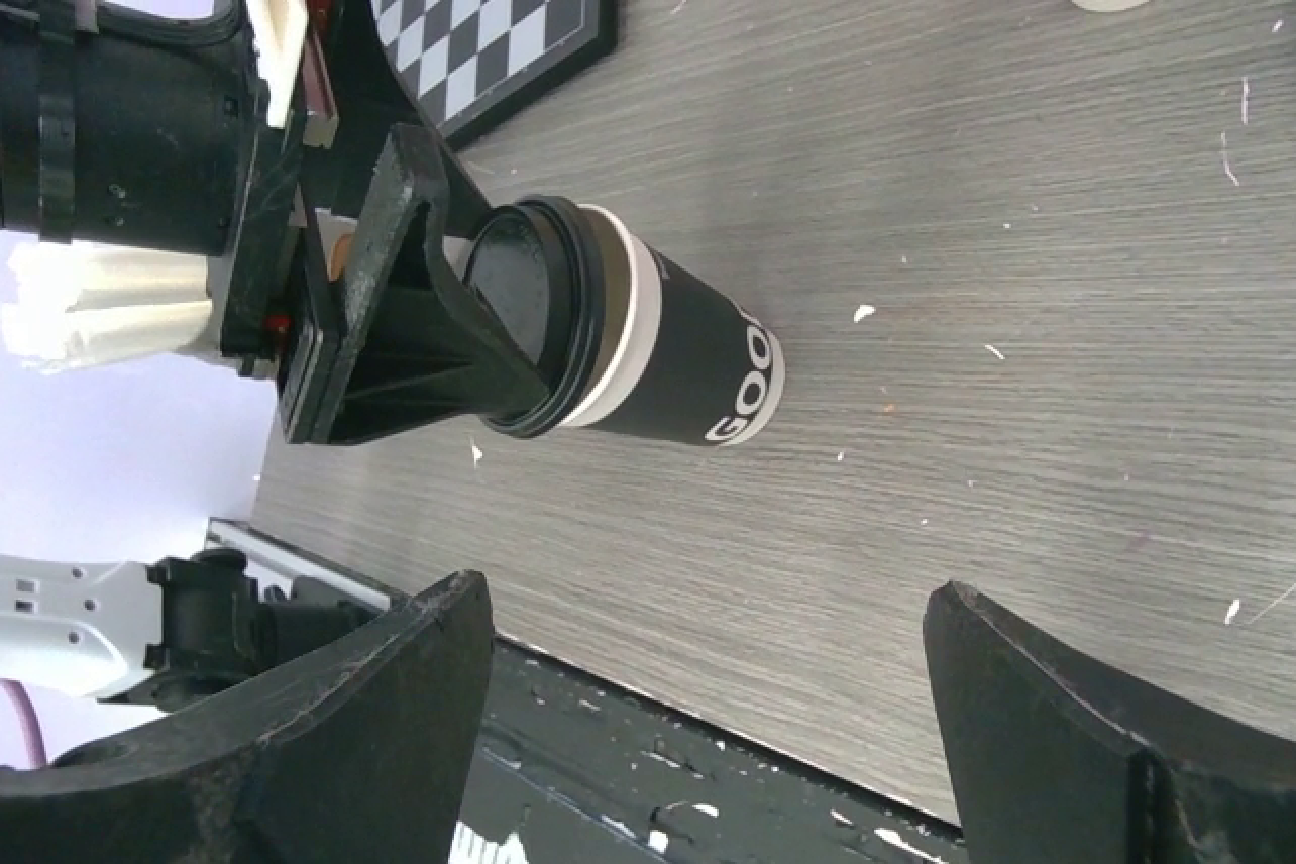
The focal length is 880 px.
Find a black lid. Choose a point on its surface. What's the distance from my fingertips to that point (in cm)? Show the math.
Where the fingertips would meet: at (706, 601), depth ≈ 14.9 cm
Black lid: at (535, 273), depth ≈ 30.4 cm
Forward = object depth - fingertip depth = 30.4 - 14.9 = 15.5 cm
Right of the fingertips ≈ -6.3 cm
Down from the fingertips ≈ -9.5 cm
Total distance = sqrt(forward^2 + right^2 + down^2) = sqrt(15.5^2 + (-6.3)^2 + (-9.5)^2) = 19.2 cm
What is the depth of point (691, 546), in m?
0.420
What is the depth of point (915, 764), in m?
0.330
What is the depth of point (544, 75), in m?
0.533
